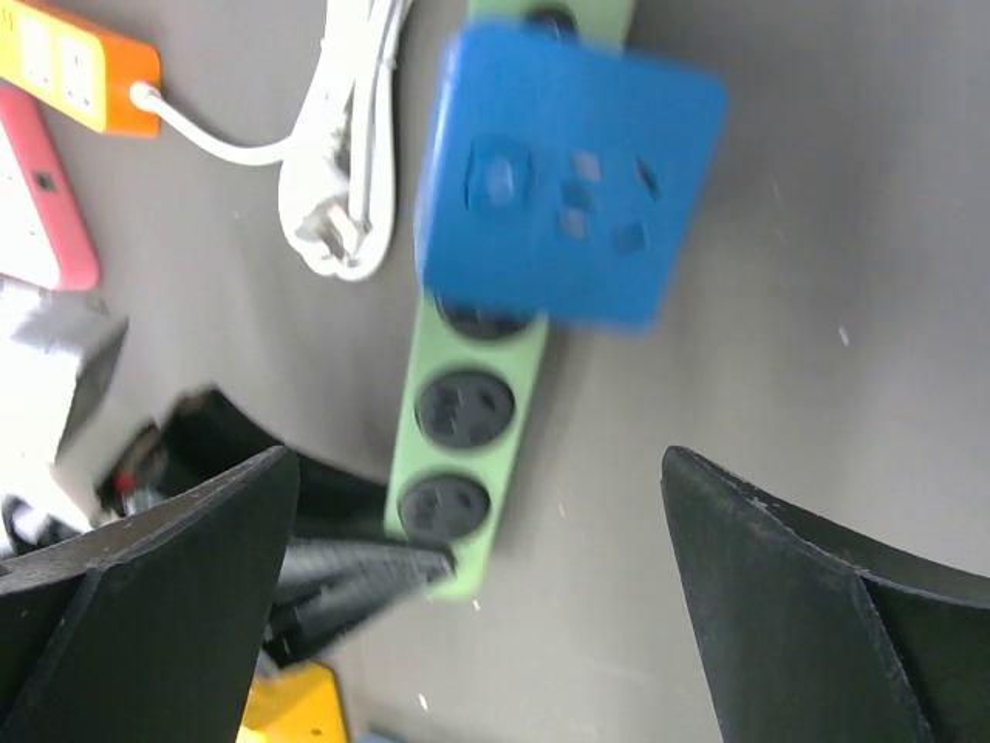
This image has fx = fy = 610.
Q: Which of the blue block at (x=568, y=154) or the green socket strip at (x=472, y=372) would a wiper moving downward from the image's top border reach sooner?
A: the blue block
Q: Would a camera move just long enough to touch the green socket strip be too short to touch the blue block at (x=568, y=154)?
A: no
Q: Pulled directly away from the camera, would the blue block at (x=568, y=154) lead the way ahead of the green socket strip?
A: no
